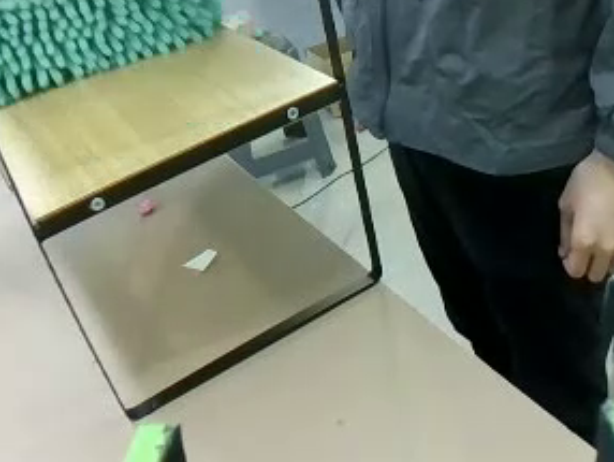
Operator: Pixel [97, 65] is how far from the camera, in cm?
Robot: roughly 57.7 centimeters
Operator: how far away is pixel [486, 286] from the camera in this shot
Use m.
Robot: roughly 0.845 meters
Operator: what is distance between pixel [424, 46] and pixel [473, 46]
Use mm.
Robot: roughly 51 millimeters
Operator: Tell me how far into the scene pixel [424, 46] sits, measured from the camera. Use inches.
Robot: roughly 26.1 inches
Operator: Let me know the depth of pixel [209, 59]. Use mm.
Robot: roughly 541 millimeters
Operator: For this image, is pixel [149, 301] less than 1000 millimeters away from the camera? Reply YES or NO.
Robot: YES
